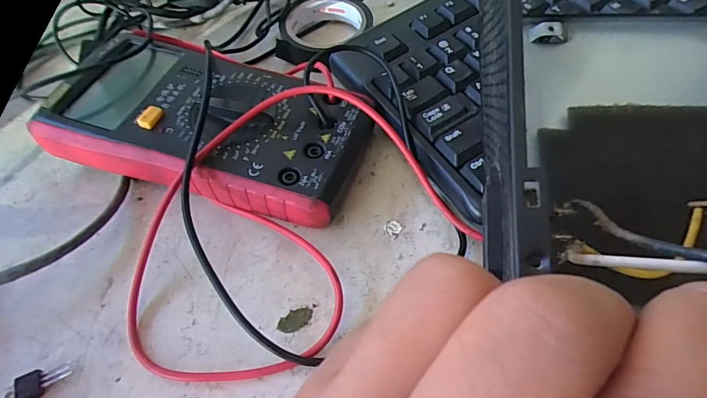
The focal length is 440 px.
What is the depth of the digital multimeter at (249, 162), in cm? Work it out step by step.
Endpoints: (56, 88), (355, 171)
Real size ≈ 16.2 cm
Size in the image = √((355 − 56)² + (171 − 88)²) = 310 px
Distance = focal length × real size ÷ size in the image = 440 × 16.2 ÷ 310 = 23.0 cm
